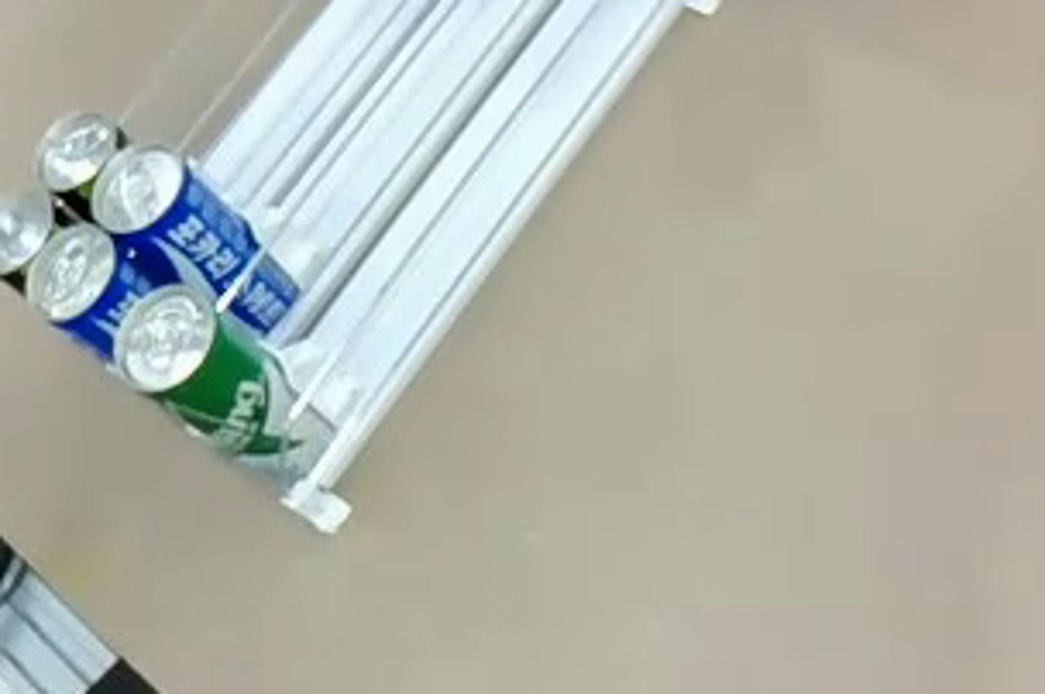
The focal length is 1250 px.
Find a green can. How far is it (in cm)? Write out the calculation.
Location: (187, 352)
Endpoints: (180, 413), (251, 333)
Size in the image = sqrt((251 - 180)**2 + (413 - 333)**2) = 107 px
Physical size ~ 4.8 cm
Depth = focal length * physical size / size in the image = 1250 * 4.8 / 107 = 56.1 cm
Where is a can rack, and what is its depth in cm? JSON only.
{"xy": [400, 142], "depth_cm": 71.6}
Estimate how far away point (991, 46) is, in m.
0.600
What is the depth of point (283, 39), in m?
0.793
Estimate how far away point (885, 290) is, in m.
0.580
